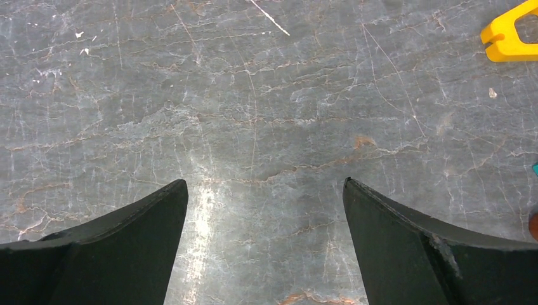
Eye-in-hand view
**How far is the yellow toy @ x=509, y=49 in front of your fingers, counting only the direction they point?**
139 mm

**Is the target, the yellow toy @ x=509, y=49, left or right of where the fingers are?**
Right

